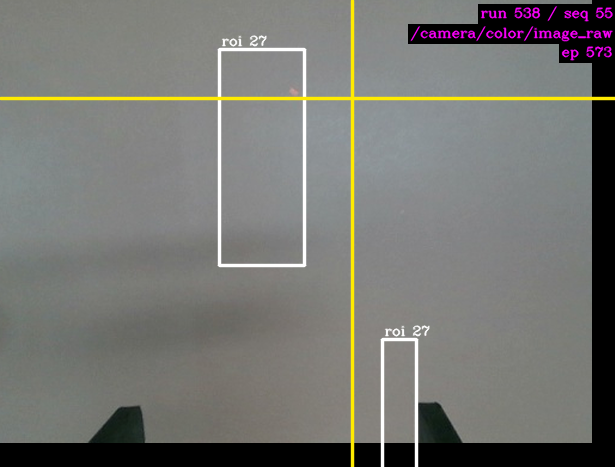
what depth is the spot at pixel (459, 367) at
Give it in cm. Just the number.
57.8
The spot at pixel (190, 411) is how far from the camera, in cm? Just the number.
58.1
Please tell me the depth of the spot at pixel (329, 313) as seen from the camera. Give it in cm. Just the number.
57.3
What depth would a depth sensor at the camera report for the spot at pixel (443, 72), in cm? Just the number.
55.1
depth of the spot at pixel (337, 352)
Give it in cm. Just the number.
57.6
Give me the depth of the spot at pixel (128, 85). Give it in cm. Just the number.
55.1
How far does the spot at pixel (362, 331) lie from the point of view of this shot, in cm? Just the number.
57.4
